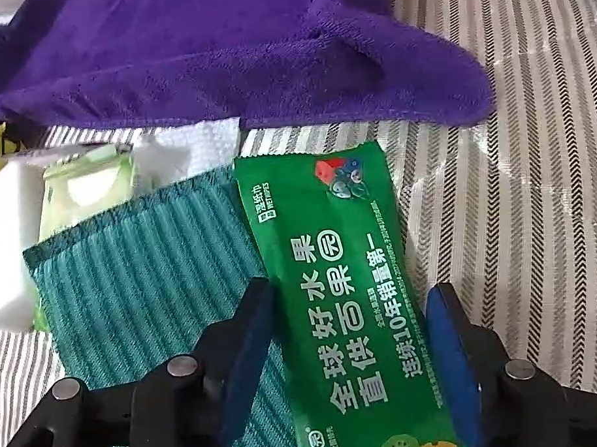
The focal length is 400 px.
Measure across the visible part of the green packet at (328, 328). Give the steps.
Real size ≈ 4.0 cm
Edge pixels: (281, 342), (412, 305)
Apparent size = √((412 - 281)² + (342 - 305)²) = 136 px
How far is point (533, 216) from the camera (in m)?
0.13
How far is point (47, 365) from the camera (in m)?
0.14
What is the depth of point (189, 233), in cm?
12.8
